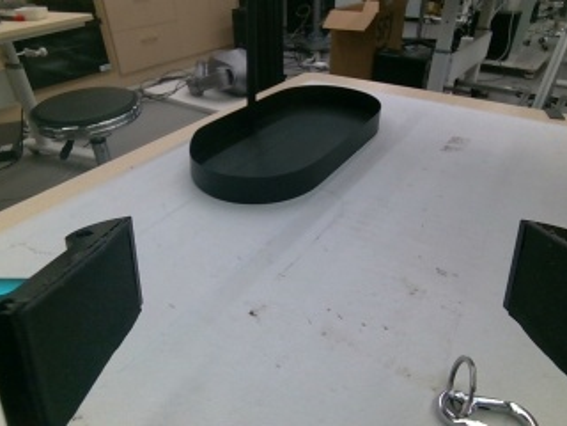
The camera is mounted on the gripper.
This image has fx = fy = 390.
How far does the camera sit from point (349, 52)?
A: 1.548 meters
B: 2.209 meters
B
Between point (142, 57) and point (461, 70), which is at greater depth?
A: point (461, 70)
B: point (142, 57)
B
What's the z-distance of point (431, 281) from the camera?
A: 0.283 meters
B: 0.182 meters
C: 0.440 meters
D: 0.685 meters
A
